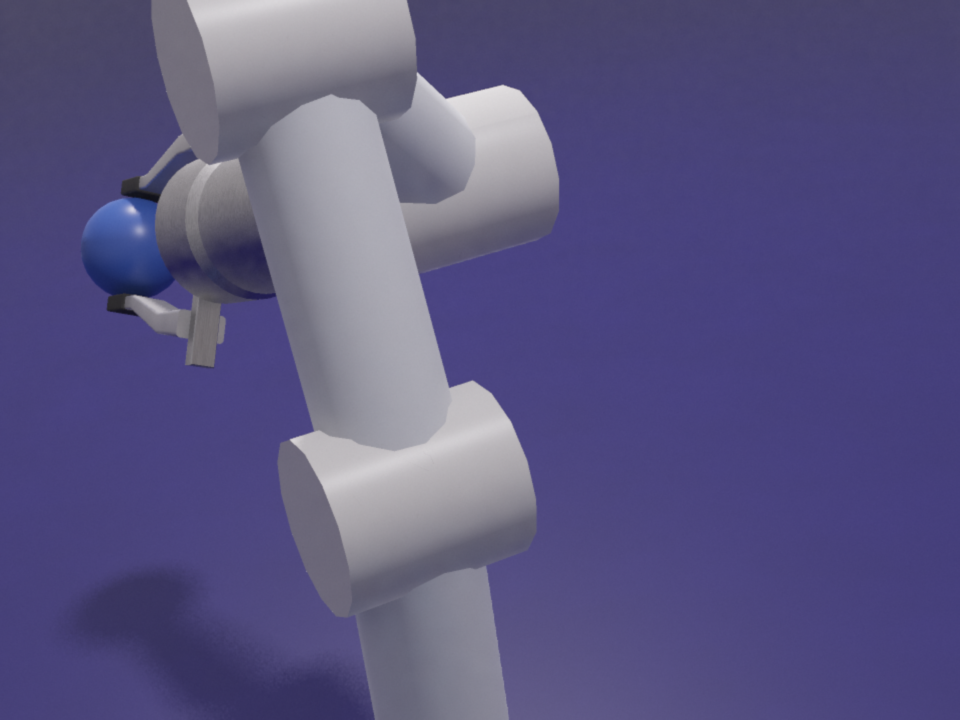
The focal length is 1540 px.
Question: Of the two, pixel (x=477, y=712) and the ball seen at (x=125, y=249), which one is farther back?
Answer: the ball seen at (x=125, y=249)

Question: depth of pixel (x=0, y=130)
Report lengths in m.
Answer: ~1.874 m

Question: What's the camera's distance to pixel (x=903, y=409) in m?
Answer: ~0.860 m

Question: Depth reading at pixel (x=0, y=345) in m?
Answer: ~1.155 m

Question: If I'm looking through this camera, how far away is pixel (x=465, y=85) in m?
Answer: ~1.766 m

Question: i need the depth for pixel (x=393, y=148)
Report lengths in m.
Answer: ~0.506 m

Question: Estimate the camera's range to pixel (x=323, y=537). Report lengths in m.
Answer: ~0.478 m

